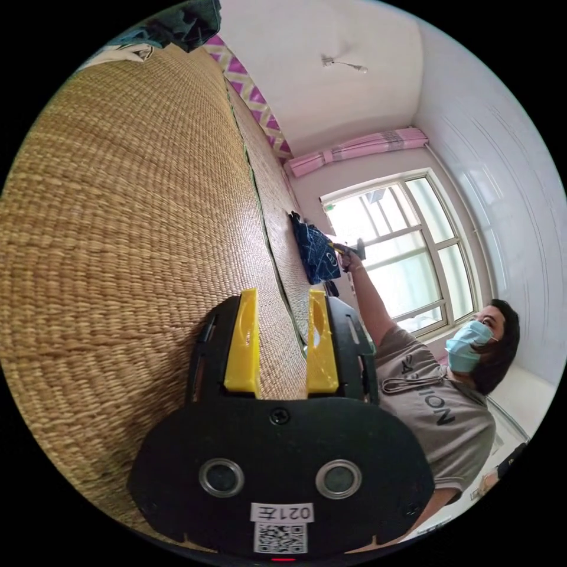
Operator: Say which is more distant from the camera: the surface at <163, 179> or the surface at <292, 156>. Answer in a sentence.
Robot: The surface at <292, 156> is more distant.
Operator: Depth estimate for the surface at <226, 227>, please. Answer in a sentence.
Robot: It's about 0.26 m away.
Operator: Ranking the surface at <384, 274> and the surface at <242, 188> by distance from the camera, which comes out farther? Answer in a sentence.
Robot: I think the surface at <384, 274>.
